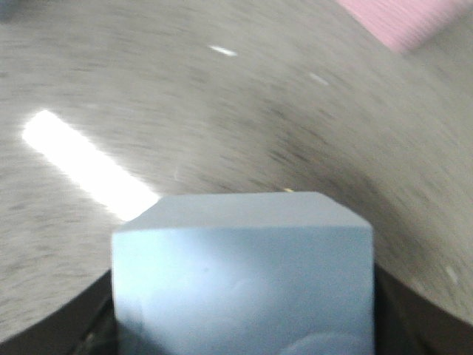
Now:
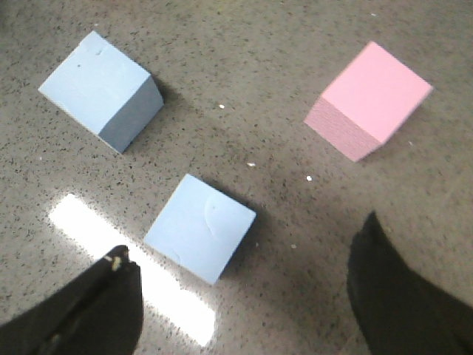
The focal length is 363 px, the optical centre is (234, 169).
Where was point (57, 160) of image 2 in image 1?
out of view
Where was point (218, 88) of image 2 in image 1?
out of view
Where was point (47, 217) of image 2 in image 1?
out of view
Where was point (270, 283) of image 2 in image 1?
hidden
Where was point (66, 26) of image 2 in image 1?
out of view
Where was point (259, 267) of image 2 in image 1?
hidden
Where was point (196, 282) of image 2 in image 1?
hidden
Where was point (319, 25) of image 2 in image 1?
out of view
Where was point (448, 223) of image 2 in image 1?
out of view
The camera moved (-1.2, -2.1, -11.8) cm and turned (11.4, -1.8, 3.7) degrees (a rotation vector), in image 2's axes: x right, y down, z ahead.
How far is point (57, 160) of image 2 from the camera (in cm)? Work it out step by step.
Same point in image 1: out of view, so can't triangulate
Depth by eye ≈ 31.8 cm
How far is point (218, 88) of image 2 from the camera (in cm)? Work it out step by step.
Same point in image 1: out of view, so can't triangulate
Depth by eye ≈ 33.5 cm
